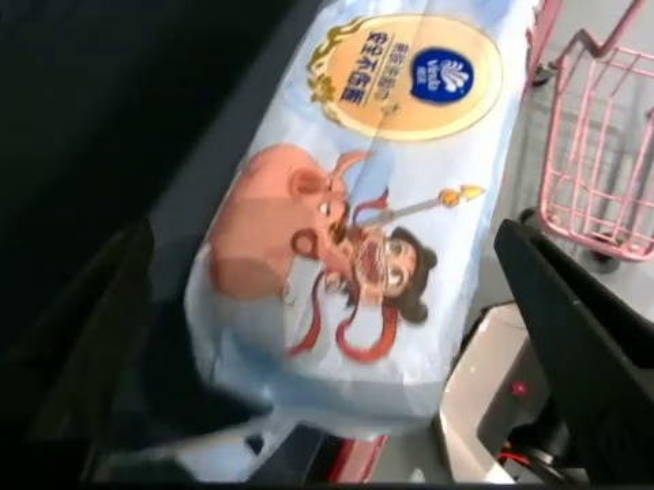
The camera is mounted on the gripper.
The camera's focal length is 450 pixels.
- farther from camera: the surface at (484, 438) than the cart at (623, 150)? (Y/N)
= N
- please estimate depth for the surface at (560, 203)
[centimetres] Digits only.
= 123.0
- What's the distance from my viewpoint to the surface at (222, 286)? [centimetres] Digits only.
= 11.9
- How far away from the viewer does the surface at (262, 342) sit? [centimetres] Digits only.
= 11.4
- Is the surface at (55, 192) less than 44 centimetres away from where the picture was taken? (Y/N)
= Y
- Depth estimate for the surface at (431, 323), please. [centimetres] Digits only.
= 11.5
